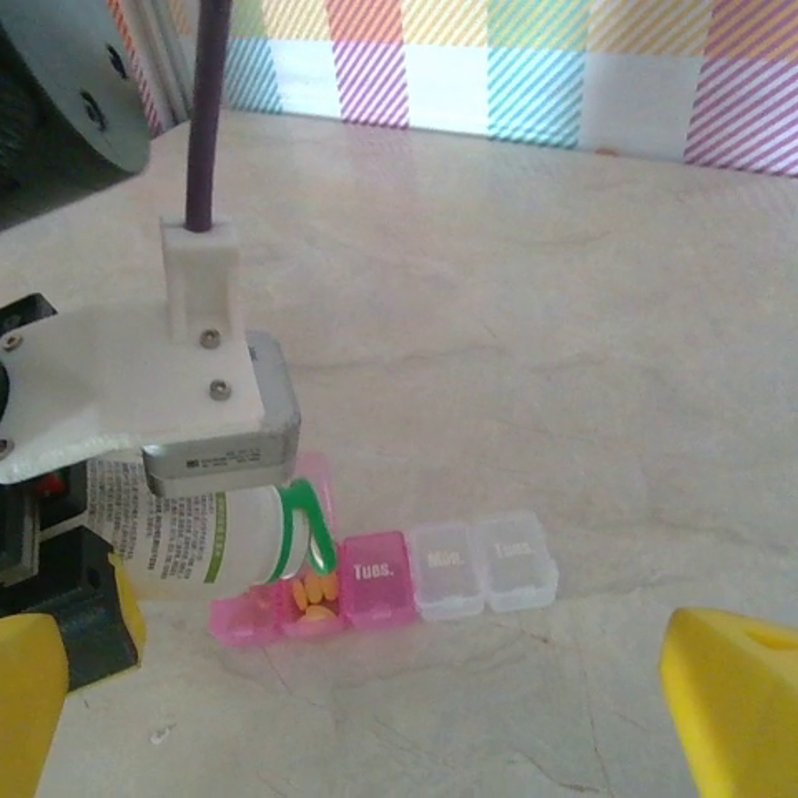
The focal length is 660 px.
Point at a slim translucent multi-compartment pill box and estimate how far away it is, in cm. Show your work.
Location: (448, 582)
Edge pixels: (374, 532), (387, 628)
Size in pixels = √((387 - 374)² + (628 - 532)²) = 97 px
True size ≈ 4.2 cm
Depth = focal length × true size / size in pixels = 660 × 4.2 / 97 = 28.6 cm
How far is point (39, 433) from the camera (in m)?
0.16
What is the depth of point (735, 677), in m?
0.08
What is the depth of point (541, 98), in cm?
56.5
